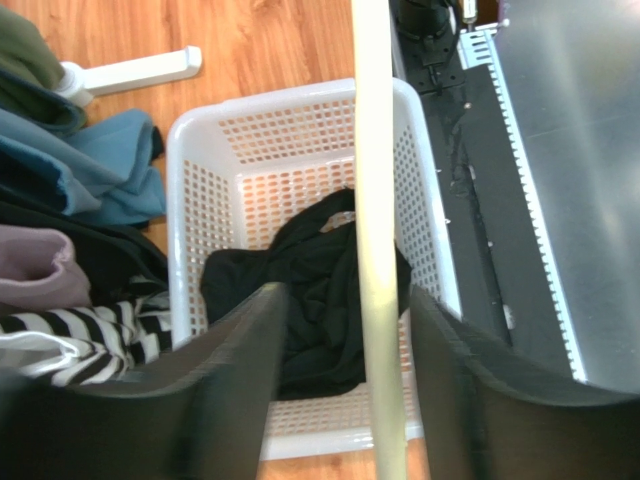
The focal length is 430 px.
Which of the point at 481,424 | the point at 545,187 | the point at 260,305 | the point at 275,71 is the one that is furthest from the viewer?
the point at 275,71

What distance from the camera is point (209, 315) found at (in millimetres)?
433

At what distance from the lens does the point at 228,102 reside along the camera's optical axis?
0.460 m

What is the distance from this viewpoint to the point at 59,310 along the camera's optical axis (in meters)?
0.319

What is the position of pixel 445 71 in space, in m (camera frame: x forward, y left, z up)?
(0.536, -0.159, 0.213)

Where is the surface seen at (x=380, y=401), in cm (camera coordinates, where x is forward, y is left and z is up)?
(13.6, -1.9, -5.1)

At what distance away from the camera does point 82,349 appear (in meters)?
0.268

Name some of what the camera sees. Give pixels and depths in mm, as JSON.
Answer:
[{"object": "basket", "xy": [181, 199], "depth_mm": 451}]

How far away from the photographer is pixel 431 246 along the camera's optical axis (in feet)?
1.372

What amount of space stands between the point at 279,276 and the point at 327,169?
0.163 meters

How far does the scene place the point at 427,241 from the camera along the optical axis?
42.2cm

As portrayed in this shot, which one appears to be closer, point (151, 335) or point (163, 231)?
point (151, 335)

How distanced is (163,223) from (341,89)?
0.281 meters

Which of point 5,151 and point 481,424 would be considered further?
point 5,151

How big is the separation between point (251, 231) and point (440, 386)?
1.496ft

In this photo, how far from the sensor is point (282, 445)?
1.258 feet

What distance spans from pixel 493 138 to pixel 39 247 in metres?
0.470

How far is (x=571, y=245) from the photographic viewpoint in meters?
0.475
